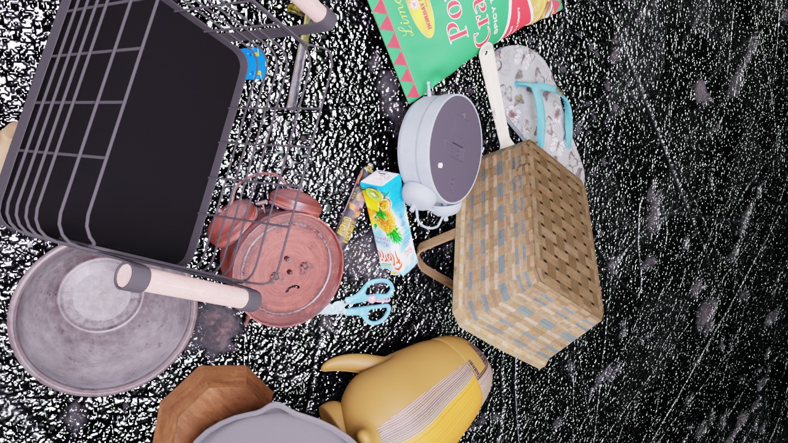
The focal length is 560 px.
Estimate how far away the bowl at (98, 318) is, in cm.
50.6
